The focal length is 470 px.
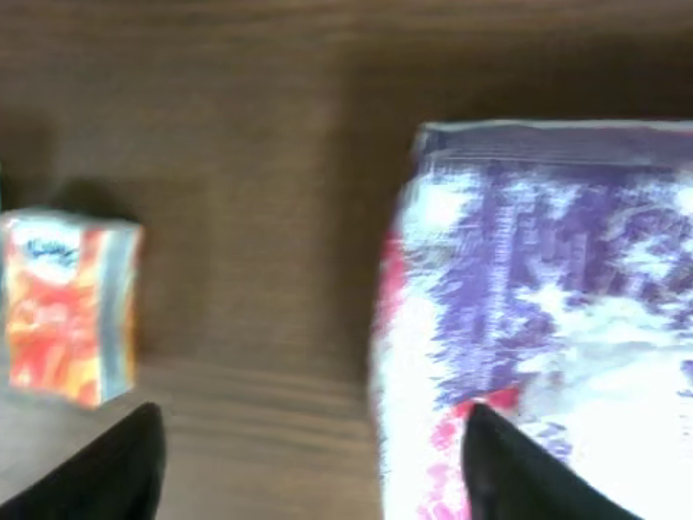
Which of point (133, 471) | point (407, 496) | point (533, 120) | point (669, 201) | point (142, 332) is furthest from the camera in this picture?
point (142, 332)

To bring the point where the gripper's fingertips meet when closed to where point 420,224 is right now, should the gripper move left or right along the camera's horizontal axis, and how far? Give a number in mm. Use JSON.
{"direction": "right", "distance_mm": 27}

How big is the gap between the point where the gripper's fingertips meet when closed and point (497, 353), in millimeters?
56

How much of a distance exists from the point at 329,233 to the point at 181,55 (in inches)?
3.52

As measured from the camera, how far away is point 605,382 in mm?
120

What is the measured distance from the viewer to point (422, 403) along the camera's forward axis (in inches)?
5.12

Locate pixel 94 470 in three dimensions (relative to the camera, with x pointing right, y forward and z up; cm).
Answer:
(-3.6, 6.5, -3.0)

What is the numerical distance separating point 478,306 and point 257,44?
12.4cm

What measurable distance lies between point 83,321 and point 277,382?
8.4cm

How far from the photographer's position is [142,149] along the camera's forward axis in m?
0.185

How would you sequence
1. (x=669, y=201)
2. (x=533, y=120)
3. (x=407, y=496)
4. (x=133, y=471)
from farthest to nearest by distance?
(x=533, y=120), (x=407, y=496), (x=669, y=201), (x=133, y=471)

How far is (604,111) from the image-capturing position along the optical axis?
16.6cm

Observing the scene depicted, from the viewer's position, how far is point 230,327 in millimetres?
200

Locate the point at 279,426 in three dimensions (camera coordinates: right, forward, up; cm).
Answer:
(-3.1, 20.9, -7.5)

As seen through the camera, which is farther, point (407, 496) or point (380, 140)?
point (380, 140)

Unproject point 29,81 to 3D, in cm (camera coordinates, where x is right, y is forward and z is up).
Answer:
(-13.2, 18.3, 7.4)

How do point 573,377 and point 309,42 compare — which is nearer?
point 573,377

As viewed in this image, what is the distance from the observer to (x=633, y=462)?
120mm

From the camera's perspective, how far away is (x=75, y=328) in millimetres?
178

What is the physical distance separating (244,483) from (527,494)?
0.182m

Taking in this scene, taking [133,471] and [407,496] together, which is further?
[407,496]

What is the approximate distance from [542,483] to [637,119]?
145 millimetres

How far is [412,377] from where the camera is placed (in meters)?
0.129

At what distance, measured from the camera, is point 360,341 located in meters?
0.196

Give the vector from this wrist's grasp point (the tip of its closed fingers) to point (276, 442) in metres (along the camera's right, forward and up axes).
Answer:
(-0.024, 0.117, -0.049)

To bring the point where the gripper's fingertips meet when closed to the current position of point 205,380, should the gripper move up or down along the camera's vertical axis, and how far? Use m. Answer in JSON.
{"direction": "down", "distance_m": 0.020}

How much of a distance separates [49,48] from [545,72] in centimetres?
18.9
